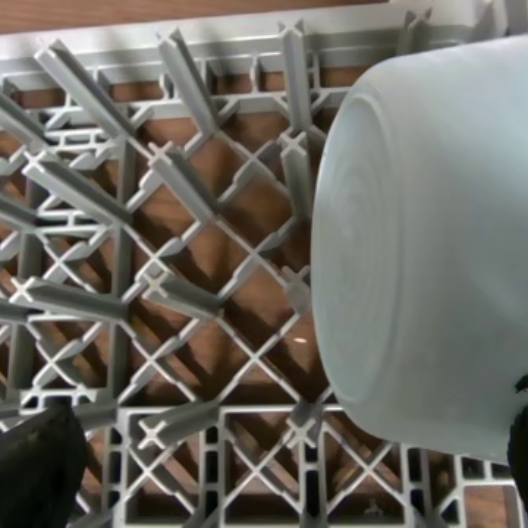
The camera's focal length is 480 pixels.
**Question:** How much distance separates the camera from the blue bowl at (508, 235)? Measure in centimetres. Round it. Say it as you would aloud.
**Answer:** nine centimetres

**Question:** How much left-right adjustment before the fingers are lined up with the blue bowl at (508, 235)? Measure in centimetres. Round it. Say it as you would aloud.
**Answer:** right: four centimetres

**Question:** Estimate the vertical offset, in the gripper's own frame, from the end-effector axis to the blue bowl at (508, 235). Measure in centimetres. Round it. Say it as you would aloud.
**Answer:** up: four centimetres

